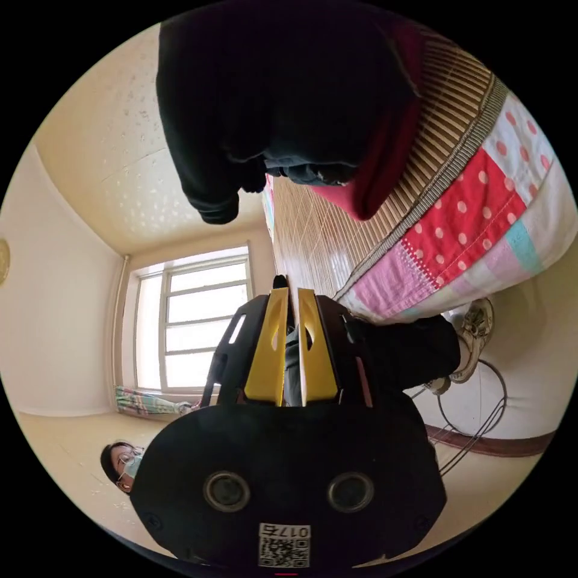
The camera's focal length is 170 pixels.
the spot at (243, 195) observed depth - 188.2cm
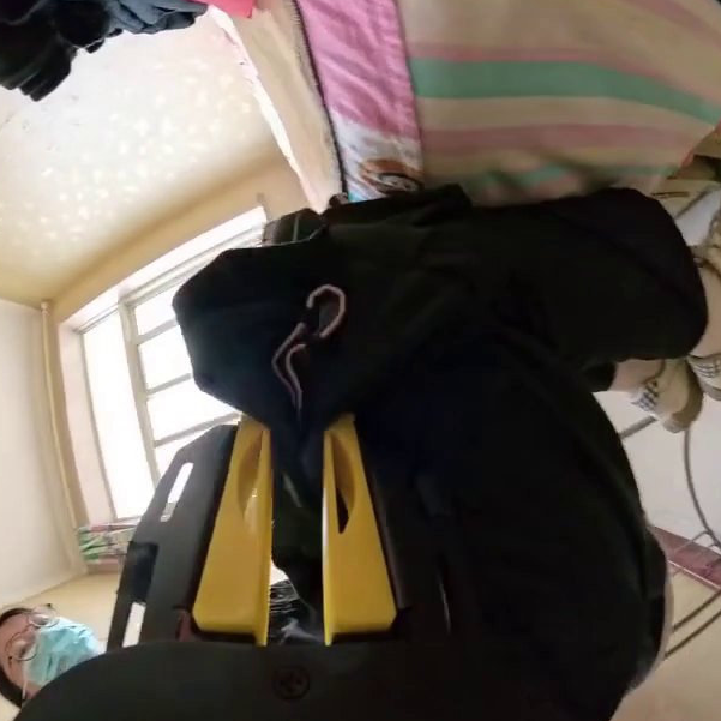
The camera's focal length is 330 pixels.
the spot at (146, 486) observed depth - 224.7cm
